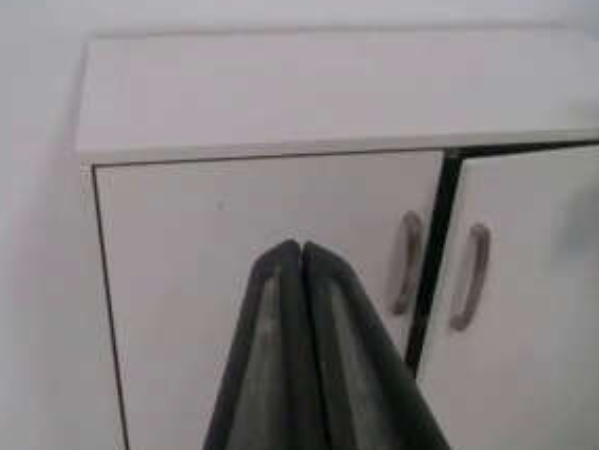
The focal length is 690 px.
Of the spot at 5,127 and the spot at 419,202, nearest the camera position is the spot at 419,202.
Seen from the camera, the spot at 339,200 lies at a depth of 52.5 cm.
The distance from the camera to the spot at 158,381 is 56.8 cm.
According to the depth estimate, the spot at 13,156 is 72.3 cm from the camera.
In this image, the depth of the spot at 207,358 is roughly 56.7 cm.
